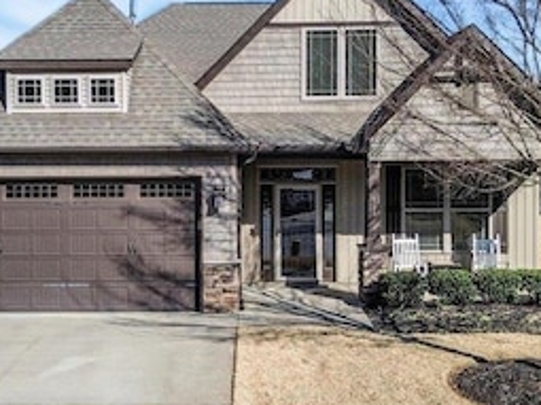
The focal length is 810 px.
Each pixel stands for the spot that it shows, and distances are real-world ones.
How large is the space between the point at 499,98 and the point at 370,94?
21.8ft

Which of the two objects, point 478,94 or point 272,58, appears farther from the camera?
point 272,58

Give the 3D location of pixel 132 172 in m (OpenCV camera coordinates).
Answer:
(-2.49, -0.54, 14.47)

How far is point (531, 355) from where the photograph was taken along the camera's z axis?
467 inches

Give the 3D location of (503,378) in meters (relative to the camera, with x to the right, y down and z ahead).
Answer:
(2.87, 2.17, 10.40)

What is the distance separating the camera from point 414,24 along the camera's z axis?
12.6 metres

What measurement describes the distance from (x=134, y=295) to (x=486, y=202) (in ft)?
24.2

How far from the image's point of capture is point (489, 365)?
36.3 feet

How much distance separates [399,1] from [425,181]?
17.0ft

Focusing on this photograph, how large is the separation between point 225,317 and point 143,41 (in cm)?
561

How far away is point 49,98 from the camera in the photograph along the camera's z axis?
1497 centimetres

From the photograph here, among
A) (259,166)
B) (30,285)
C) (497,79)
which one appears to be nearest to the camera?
(497,79)

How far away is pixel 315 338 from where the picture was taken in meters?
12.5

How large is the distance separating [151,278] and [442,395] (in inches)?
254

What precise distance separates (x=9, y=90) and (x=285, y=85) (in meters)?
5.79

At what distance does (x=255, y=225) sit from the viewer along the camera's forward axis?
56.8 feet

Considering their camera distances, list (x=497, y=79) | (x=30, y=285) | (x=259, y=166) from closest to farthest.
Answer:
(x=497, y=79) → (x=30, y=285) → (x=259, y=166)

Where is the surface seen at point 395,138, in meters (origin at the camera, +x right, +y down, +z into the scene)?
(2.26, -1.17, 15.01)

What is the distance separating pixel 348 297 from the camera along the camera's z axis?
52.0 ft

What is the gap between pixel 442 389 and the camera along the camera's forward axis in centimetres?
1013

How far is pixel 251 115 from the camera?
56.9 ft

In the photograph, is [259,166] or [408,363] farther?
[259,166]

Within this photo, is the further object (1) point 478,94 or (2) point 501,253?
(2) point 501,253
